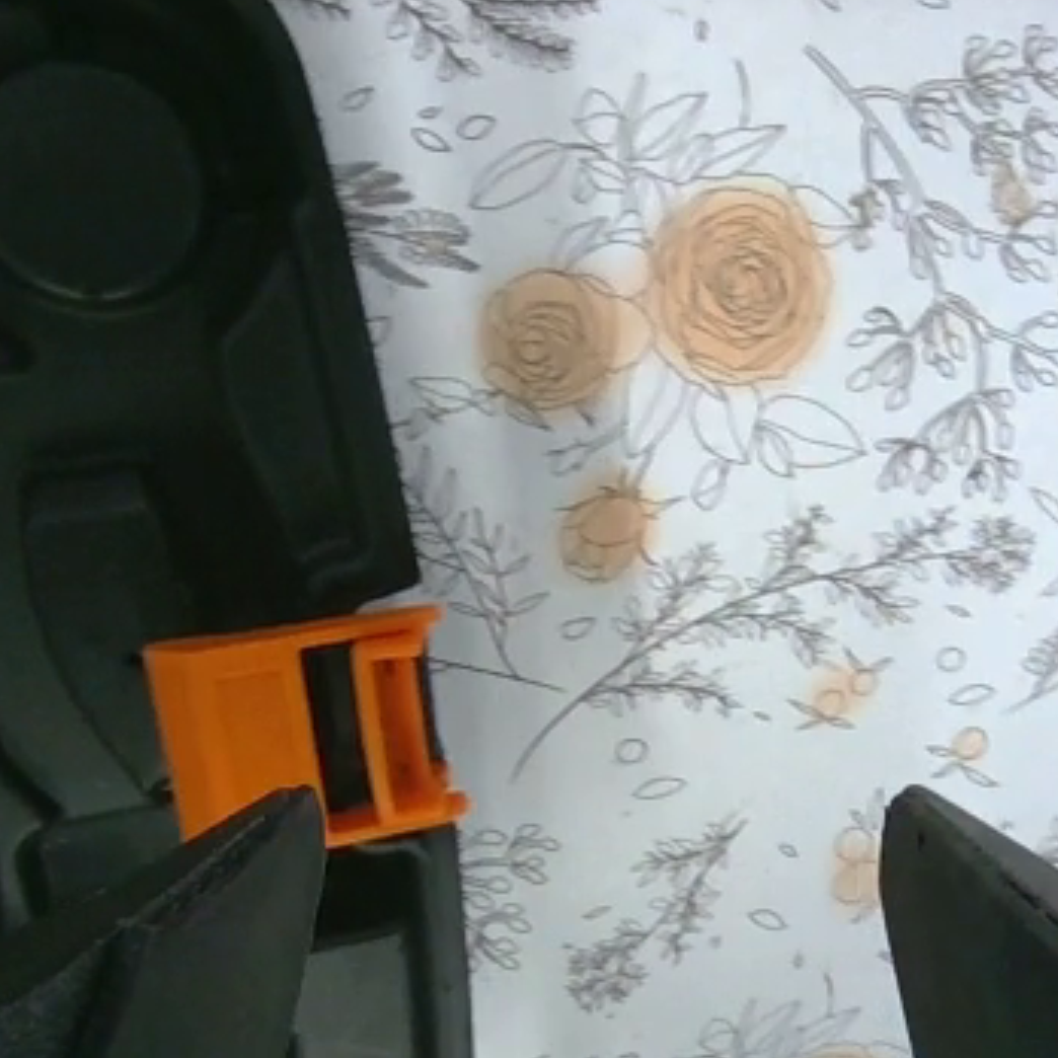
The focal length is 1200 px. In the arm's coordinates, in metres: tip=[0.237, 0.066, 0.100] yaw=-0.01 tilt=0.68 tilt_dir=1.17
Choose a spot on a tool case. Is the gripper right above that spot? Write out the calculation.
Tool case: at (1, 405)
Going straight down, the gripper lands at: (462, 648)
Offset right in the picture ~ -0.075 m
Offset up in the picture ~ 0.049 m
Picture right, in the arm's axes = (cos(yaw), sin(yaw)) = (cos(-0.01), sin(-0.01)) = (1.000, -0.010)
Picture up, in the arm's axes = (-sin(yaw), cos(yaw)) = (0.010, 1.000)
Move = offset right * picture right + offset up * picture up = -0.075 * (1.000, -0.010) + 0.049 * (0.010, 1.000) = (-0.075, 0.050) m
Goal = tip + move = (0.237, 0.066) + (-0.075, 0.050) = (0.162, 0.116) m
Distance to move = sqrt((-0.075)**2 + 0.050**2) = 0.090 m
Lined up (within 0.02 m)? 0.090 >= 0.02, so no
